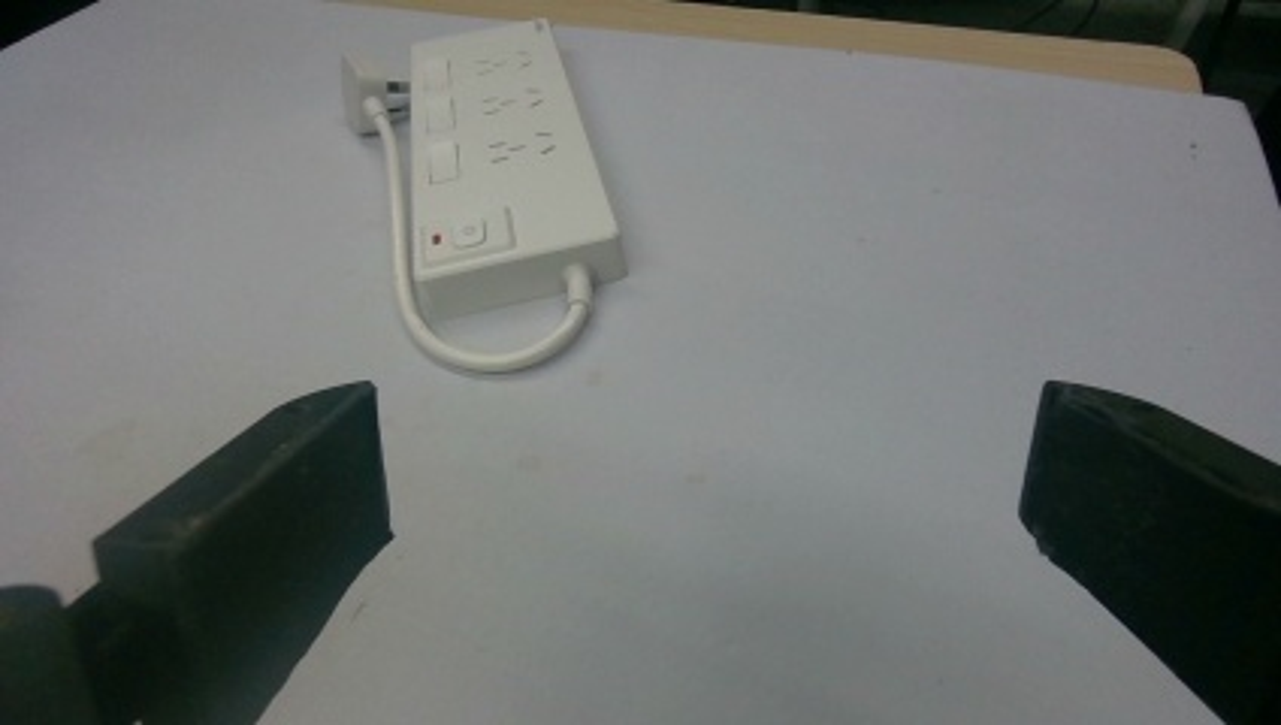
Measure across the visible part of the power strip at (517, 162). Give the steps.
Actual size ≈ 8.3 cm
Opposite edges: (412, 185), (586, 147)
Apparent size = √((586 − 412)² + (185 − 147)²) = 178 px
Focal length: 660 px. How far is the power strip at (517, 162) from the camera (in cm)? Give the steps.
Depth = focal length × actual size / apparent size = 660 × 8.3 / 178 = 30.8 cm
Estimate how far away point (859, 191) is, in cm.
31.2
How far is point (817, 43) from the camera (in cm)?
42.5
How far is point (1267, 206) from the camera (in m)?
0.285
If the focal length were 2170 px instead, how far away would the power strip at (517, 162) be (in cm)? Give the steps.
Depth = focal length × actual size / apparent size = 2170 × 8.3 / 178 = 101.2 cm
